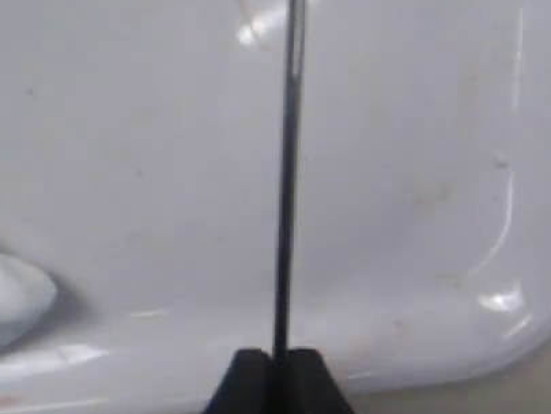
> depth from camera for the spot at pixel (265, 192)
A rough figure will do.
Approximately 13 centimetres.
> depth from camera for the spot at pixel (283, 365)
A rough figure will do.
Approximately 11 centimetres.
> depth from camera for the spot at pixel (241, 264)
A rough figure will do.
Approximately 13 centimetres.
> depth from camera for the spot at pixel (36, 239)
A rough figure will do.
Approximately 13 centimetres.
